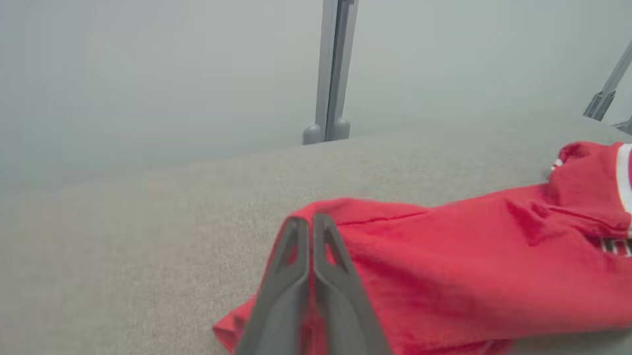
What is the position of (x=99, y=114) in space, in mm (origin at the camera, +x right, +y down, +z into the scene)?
(-349, -102, 521)

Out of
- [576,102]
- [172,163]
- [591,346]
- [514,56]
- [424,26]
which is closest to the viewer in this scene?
[591,346]

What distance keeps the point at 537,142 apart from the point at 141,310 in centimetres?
51.2

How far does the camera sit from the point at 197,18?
50.9 centimetres

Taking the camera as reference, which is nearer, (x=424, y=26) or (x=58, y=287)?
(x=58, y=287)

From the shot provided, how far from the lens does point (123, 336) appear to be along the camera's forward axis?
0.18 m

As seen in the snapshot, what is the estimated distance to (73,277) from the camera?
0.22 meters

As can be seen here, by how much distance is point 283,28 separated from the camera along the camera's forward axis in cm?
56.9

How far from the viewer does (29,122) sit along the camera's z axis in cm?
48.5

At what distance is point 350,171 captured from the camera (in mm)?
344

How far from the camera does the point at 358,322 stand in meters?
0.07

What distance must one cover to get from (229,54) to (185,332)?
0.48 metres

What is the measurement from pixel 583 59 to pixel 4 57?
4.275 ft

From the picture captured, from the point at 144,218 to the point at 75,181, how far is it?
0.40m

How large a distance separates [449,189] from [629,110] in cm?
114.3

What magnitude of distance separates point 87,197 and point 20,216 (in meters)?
0.05

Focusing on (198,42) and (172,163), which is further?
(172,163)

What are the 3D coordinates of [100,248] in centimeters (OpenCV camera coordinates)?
(-16.5, 5.4, 24.1)

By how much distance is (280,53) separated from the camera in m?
0.59

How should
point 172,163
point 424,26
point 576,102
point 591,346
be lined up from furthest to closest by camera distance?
point 576,102 → point 424,26 → point 172,163 → point 591,346

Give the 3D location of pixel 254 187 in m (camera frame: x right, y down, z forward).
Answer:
(-0.059, 0.009, 0.314)

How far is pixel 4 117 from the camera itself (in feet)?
1.53

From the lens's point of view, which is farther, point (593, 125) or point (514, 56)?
point (514, 56)
